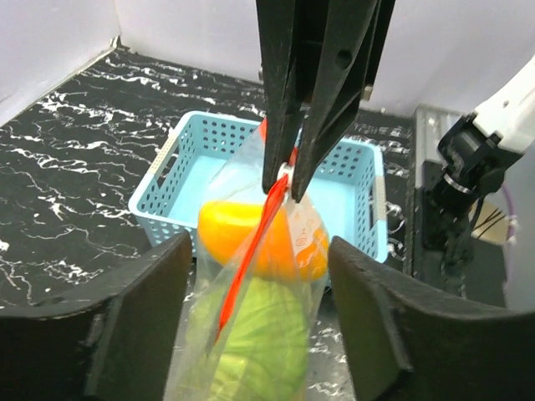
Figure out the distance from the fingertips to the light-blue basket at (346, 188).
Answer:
about 401 millimetres
